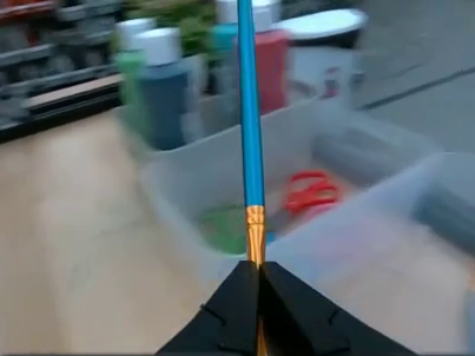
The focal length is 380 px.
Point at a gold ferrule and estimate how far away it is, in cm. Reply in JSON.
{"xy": [256, 210], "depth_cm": 11.7}
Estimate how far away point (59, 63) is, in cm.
200.6
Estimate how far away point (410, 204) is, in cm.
28.9
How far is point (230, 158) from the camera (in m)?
0.351
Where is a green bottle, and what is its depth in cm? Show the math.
Location: (130, 59)
Edge pixels: (129, 122), (136, 18)
Size in pixels = sqrt((136 - 129)**2 + (122 - 18)**2) = 104 px
Real size ~ 9.7 cm
Distance = focal length * real size / size in pixels = 380 * 9.7 / 104 = 35.4 cm
